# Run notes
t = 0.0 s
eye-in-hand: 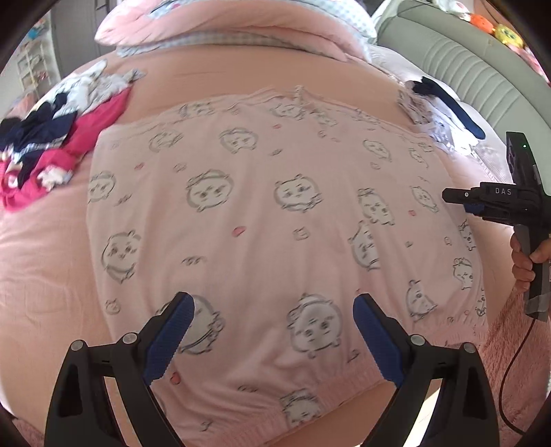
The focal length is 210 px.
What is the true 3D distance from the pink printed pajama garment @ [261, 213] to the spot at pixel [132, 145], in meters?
0.173
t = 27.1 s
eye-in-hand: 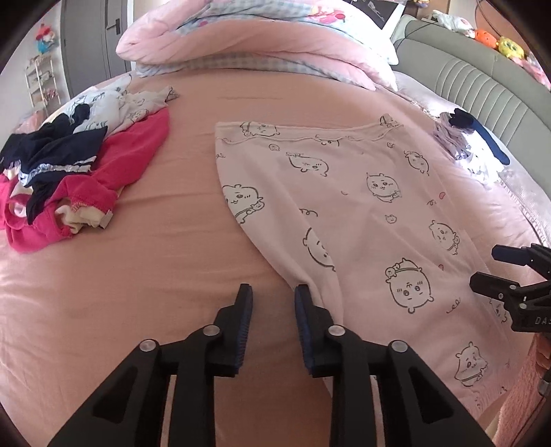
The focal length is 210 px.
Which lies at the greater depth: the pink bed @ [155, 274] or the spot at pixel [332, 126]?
spot at pixel [332, 126]
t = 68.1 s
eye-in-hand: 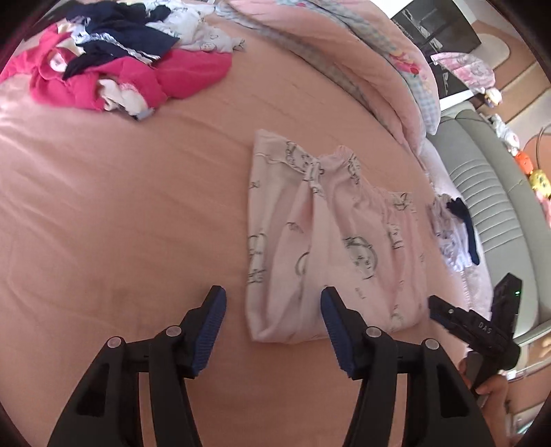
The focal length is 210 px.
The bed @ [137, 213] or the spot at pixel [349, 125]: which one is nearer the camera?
bed @ [137, 213]
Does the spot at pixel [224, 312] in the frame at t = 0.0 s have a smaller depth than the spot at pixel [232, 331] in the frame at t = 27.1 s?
no
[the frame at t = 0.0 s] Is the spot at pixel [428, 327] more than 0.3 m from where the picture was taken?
no
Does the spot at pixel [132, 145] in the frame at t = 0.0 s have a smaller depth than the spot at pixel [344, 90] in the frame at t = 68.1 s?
yes
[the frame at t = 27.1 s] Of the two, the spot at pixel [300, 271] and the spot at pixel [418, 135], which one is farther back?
spot at pixel [418, 135]
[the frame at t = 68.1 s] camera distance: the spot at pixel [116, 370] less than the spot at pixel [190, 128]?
yes
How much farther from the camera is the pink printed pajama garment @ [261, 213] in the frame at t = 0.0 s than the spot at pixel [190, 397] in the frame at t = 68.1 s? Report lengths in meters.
0.079
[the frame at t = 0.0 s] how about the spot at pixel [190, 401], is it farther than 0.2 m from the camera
no
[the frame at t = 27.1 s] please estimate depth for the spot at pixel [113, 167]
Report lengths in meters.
0.148
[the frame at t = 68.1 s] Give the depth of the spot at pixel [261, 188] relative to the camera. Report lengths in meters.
0.160
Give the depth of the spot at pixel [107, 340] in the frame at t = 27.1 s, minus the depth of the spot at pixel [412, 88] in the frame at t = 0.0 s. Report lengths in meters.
-0.232
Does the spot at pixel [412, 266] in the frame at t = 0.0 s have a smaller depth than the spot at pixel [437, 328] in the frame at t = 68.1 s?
yes
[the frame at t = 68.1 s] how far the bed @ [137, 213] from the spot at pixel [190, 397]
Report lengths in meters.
0.107
